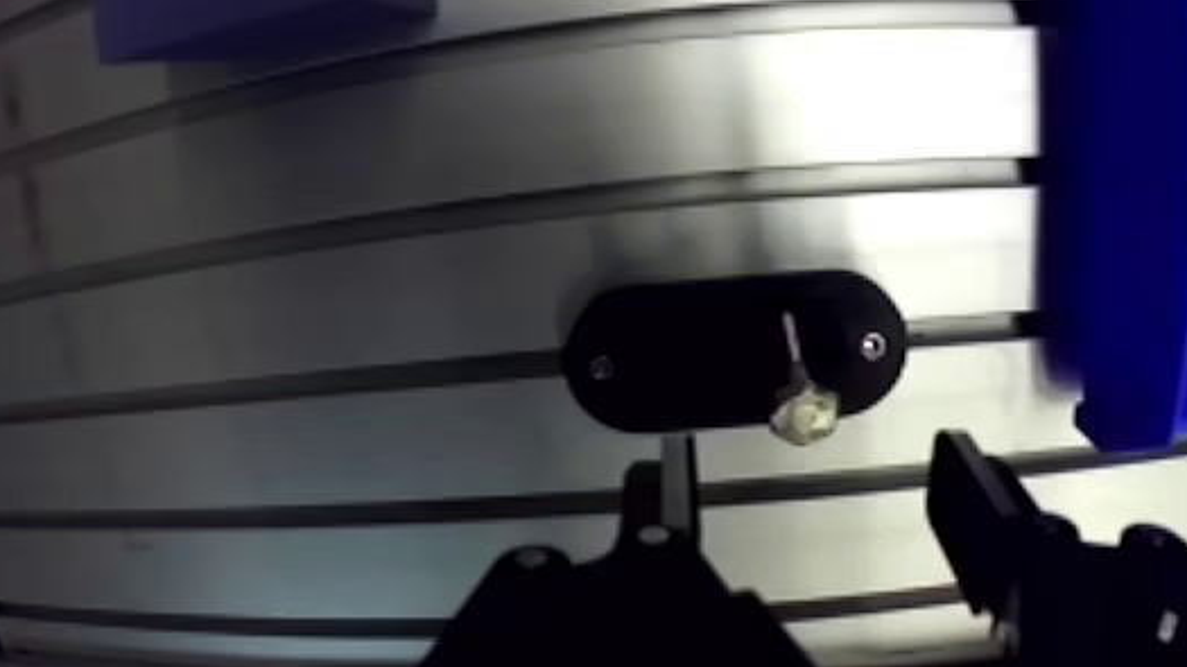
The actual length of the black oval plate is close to 10 cm.
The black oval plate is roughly 5 cm across.
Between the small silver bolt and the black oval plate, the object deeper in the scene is the black oval plate.
